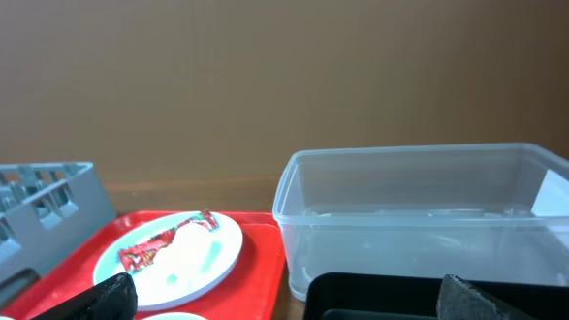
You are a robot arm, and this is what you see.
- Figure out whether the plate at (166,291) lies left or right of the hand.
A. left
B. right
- A
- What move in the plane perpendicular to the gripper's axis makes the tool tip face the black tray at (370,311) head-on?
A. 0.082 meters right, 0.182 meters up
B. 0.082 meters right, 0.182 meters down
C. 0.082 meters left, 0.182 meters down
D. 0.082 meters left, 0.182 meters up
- B
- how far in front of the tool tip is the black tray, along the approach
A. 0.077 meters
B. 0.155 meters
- B
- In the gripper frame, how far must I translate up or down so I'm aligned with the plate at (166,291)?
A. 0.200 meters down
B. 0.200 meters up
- A
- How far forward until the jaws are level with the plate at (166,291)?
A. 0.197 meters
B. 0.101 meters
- A
